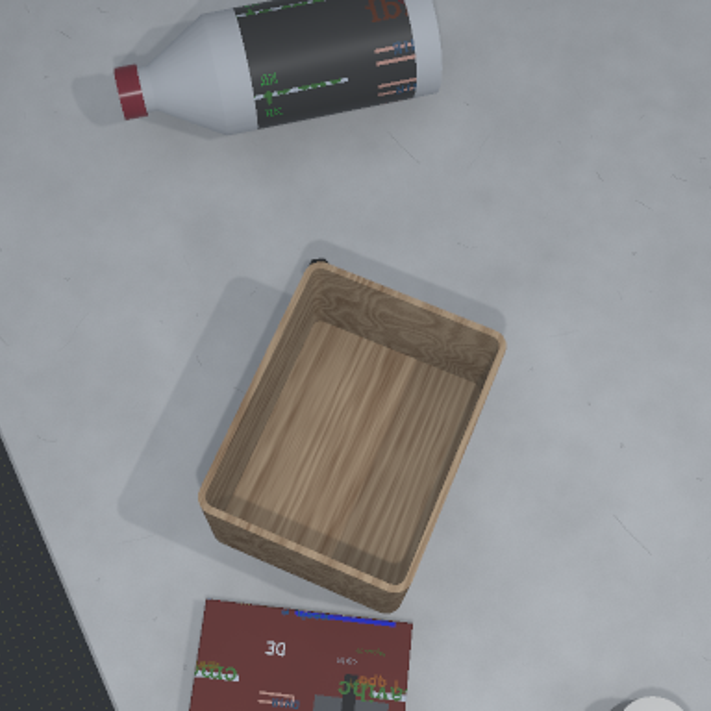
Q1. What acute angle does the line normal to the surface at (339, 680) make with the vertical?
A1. ~0 deg.

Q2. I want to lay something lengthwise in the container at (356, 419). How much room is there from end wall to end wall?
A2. ~13.2 centimetres.

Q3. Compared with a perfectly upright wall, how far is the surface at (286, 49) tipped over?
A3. ~67 deg.

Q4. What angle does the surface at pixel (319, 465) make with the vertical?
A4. ~90 deg.

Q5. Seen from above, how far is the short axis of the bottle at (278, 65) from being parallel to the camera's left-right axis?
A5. ~72 deg.

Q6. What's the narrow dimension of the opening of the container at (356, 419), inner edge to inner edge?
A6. ~10.1 centimetres.

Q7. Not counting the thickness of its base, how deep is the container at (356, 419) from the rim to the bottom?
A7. ~7.3 centimetres.

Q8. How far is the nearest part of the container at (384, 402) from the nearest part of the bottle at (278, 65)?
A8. ~11.2 centimetres.

